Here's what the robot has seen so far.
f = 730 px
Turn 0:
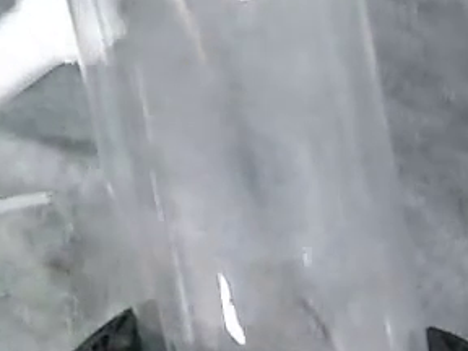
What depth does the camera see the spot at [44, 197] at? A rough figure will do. Its depth is about 22 centimeters.
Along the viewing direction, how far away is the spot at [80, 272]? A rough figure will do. Roughly 22 centimeters from the viewpoint.
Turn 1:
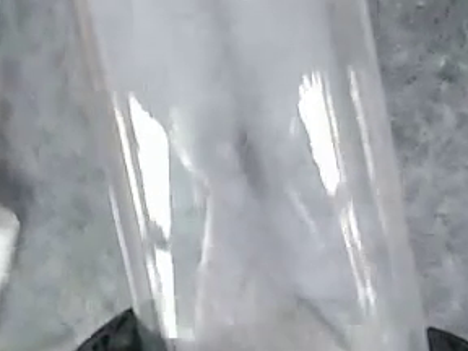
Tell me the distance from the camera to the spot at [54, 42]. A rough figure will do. The depth is 21 centimeters.
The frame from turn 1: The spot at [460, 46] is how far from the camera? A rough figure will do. Roughly 19 centimeters.
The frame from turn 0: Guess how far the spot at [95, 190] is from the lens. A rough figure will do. About 22 centimeters.
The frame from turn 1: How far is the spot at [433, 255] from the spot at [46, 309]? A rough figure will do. 11 centimeters
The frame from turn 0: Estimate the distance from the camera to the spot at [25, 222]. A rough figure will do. Roughly 22 centimeters.
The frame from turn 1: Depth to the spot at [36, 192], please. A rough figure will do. I'd say 22 centimeters.
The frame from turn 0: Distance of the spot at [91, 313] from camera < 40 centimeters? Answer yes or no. Yes.
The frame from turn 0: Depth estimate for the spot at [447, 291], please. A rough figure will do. Approximately 21 centimeters.
